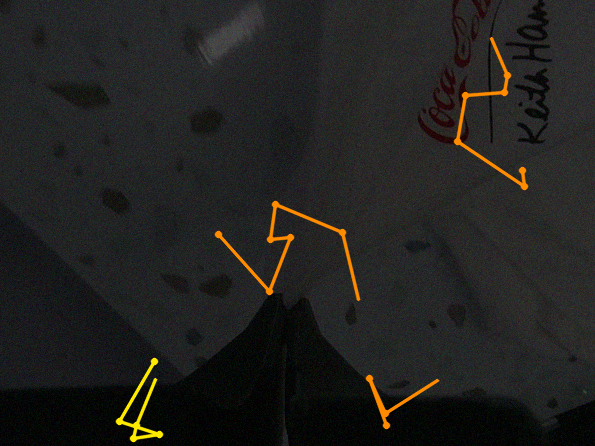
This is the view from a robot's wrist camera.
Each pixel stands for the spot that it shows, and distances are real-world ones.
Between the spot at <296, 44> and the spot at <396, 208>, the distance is 9.7 centimeters.
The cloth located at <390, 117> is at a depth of 19.2 centimeters.
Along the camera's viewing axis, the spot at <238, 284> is 27.2 centimeters out.
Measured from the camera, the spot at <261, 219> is 25.2 centimeters away.
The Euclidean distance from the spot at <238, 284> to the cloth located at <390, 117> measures 14.5 centimeters.
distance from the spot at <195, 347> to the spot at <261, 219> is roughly 11.5 centimeters
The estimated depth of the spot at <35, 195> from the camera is 25.0 centimeters.
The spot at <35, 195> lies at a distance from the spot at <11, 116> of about 4.6 centimeters.
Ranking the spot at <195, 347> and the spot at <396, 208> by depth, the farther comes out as the spot at <195, 347>.
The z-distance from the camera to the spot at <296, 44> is 20.9 centimeters.
